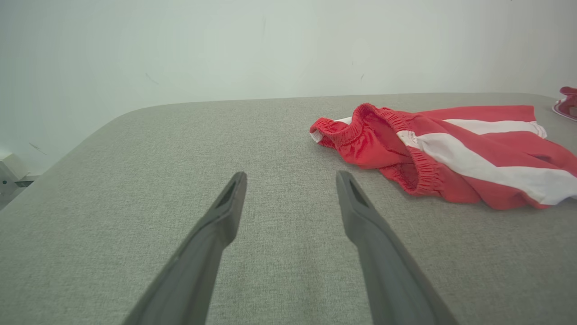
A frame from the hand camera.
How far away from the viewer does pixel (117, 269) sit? Around 175 mm
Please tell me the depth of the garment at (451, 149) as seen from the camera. Around 203 mm
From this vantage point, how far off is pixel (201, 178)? Around 252 mm
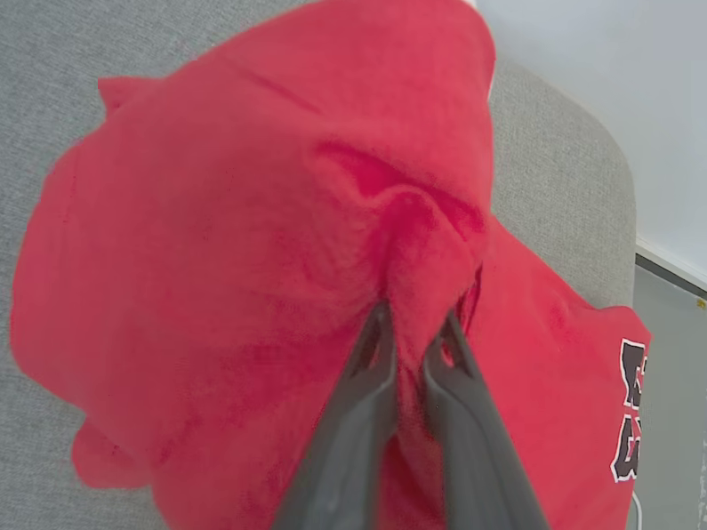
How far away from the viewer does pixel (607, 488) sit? Around 248 mm
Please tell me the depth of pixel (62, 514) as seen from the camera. Around 182 mm
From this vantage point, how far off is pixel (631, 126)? Around 489 mm
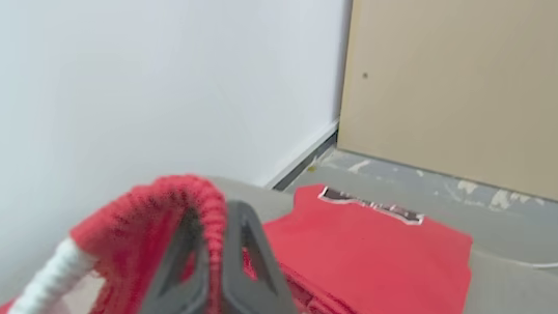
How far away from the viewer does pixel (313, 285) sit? Around 308 mm
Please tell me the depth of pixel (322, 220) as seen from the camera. Around 377 mm
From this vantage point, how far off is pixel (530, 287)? Around 407 mm
